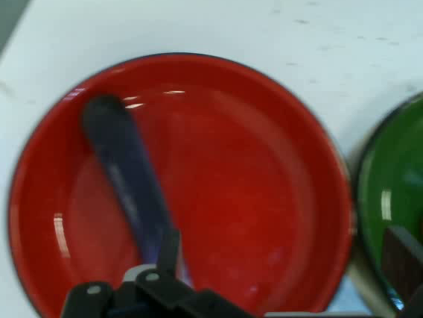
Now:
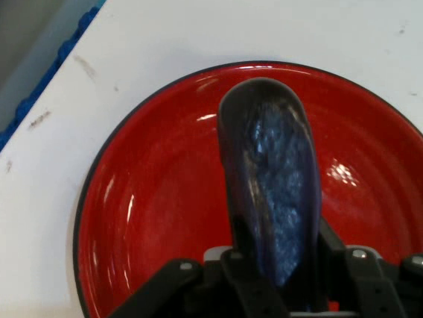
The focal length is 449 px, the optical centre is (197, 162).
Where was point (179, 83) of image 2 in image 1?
[79, 88]
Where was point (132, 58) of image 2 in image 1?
[43, 74]
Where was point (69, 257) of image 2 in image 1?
[5, 248]
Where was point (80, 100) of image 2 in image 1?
[2, 117]
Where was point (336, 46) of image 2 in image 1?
[220, 33]
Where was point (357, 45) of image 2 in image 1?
[238, 29]
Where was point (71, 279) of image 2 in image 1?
[8, 266]
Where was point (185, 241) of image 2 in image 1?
[101, 219]
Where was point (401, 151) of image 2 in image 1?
[276, 112]
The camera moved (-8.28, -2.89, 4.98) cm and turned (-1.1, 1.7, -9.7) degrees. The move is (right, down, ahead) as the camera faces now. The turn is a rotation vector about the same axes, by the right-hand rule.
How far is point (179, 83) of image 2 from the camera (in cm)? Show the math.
Match in image 1: (79, 88)
Lens distortion: small
With the camera's turn undone = (79, 88) rotated by (1.1, -1.7, 9.7) degrees = (79, 58)
Shift in x = 79 - 179 = -100 px
Pixels from centre = 79 - 197 = -118 px
Depth = (focal length * move right - pixels from centre * move ahead) / shift = (449 * (-8.28) - (-118) * 4.98) / (-100) = (-3717.72 - (-587.64)) / (-100) = -3130.08 / (-100) = 31.3 cm
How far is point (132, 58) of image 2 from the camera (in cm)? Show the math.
Match in image 1: (43, 74)
Lens distortion: small
With the camera's turn undone = (43, 74) rotated by (1.1, -1.7, 9.7) degrees = (45, 38)
Shift in x = 45 - 132 = -87 px
Pixels from centre = 45 - 197 = -152 px
Depth = (focal length * move right - pixels from centre * move ahead) / shift = (449 * (-8.28) - (-152) * 4.98) / (-87) = (-3717.72 - (-756.96)) / (-87) = -2960.76 / (-87) = 34.0 cm
